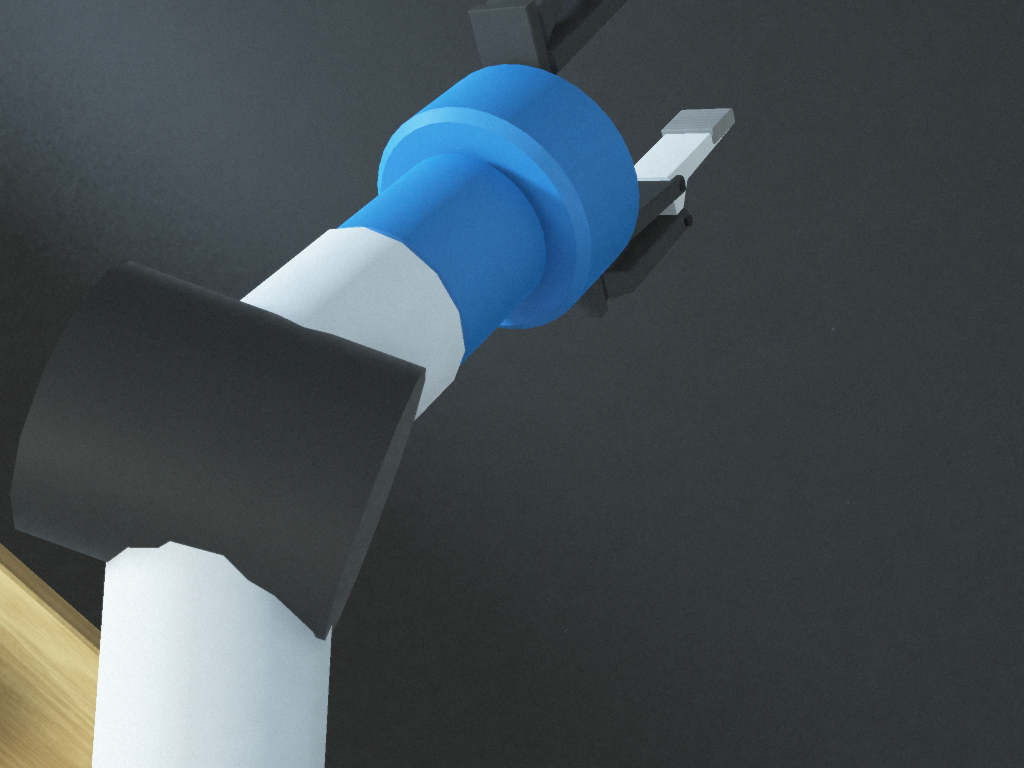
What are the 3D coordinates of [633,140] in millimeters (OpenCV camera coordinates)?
(118, -236, 1358)

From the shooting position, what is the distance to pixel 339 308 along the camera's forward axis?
0.364 metres

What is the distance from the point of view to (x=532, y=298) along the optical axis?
44.9cm

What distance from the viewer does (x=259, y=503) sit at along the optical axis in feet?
1.059

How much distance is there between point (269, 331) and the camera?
1.121 ft

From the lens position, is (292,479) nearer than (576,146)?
Yes

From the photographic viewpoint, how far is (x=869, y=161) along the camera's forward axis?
1358 millimetres

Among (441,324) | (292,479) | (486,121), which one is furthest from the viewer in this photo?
(486,121)

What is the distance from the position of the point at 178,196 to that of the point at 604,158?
994 mm

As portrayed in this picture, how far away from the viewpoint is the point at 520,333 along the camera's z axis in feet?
4.459

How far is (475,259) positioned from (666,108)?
99.7cm

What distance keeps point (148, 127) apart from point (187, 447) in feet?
3.621

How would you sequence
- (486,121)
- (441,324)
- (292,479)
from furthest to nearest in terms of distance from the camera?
(486,121), (441,324), (292,479)

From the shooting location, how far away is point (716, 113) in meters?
0.571

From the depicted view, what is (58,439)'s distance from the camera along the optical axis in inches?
12.70

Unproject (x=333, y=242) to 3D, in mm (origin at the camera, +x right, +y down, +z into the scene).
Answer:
(-49, -39, 387)

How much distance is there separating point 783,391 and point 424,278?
1.018 meters

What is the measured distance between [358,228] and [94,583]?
1062 millimetres

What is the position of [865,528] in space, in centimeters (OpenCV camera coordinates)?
(34.3, 14.0, 136.0)

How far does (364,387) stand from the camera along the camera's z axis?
0.336m

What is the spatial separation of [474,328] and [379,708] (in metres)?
1.021

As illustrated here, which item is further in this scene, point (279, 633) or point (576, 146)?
point (576, 146)
